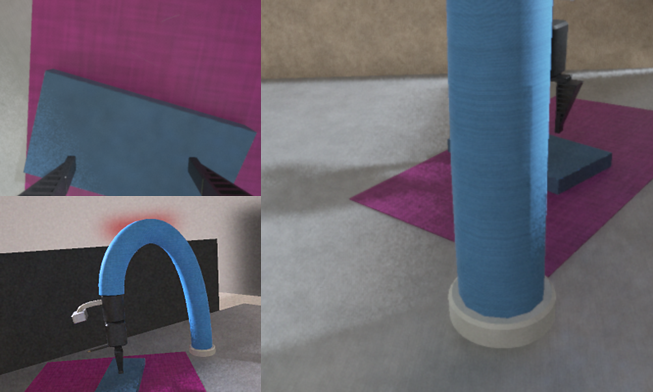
> What's the spatial distance between the point at (173, 111) and the point at (50, 114) in cm? A rough figure will do.
12 centimeters
> From this vantage point, how far off is the point at (222, 166) in cm? A rough figure will do.
20 centimeters
> Estimate the real-world distance between the point at (214, 76) and the box at (130, 142). Measure in cm. A rough figure will do.
11 centimeters
> What is the distance between the camera and the box at (130, 142) in cm? A rough figure will do.
19 centimeters
> Depth estimate for the point at (129, 50), please. Measure in cm. A rough figure will do.
19 centimeters
